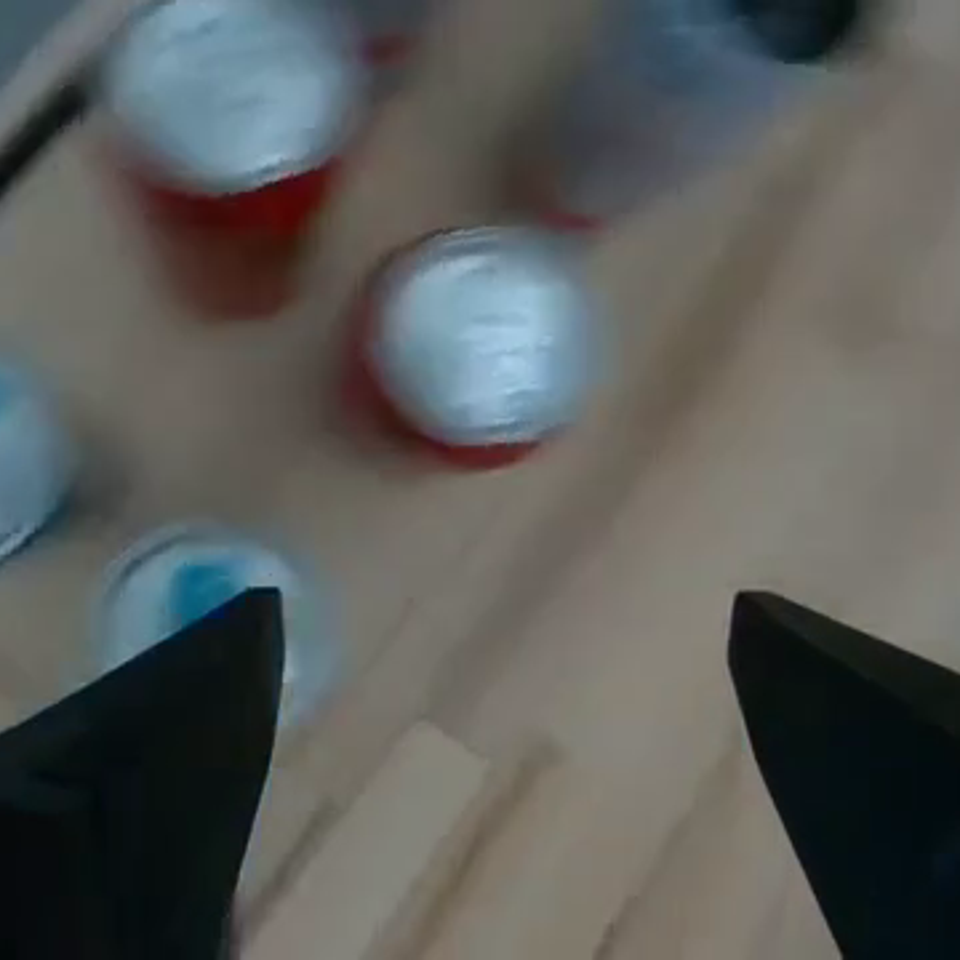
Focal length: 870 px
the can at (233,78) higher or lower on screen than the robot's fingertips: higher
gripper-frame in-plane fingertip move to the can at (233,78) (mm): left: 60, then up: 77
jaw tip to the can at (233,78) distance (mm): 156
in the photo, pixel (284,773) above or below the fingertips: below
